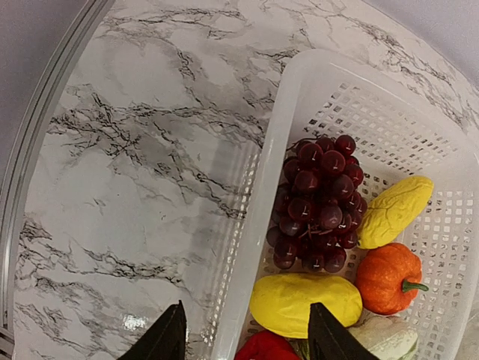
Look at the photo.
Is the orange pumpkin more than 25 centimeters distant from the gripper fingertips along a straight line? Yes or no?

No

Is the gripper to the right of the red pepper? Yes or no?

No

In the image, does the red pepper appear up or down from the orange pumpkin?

Down

